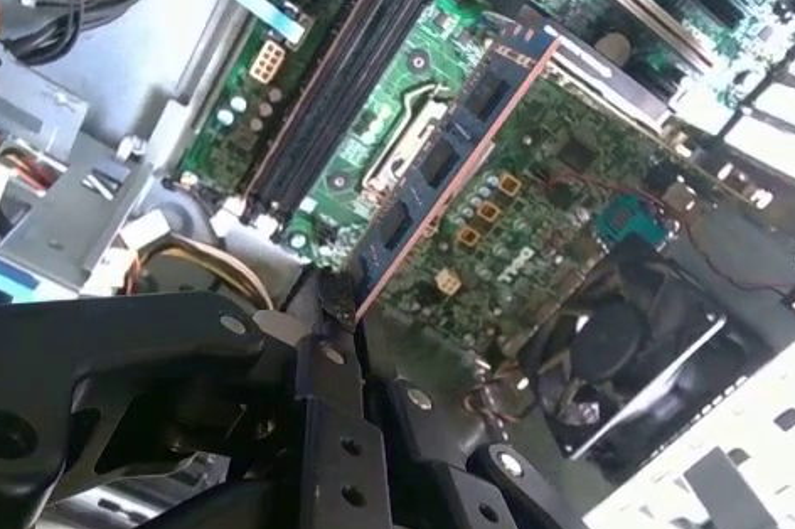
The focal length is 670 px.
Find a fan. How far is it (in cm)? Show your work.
Location: (634, 358)
Edge pixels: (551, 429), (701, 289)
Size in pixels = √((701 − 551)² + (429 − 289)²) = 205 px
True size ≈ 9.3 cm
Depth = focal length × true size / size in pixels = 670 × 9.3 / 205 = 30.4 cm
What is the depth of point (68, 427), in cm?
7.5
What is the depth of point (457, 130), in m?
0.15
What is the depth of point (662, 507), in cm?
53.9
